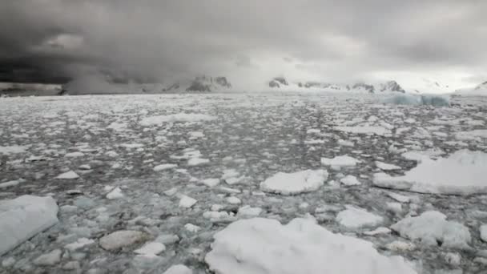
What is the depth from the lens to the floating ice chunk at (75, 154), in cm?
470.3
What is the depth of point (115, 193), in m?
2.926
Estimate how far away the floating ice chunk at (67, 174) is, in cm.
357.8
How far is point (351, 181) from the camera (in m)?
3.251
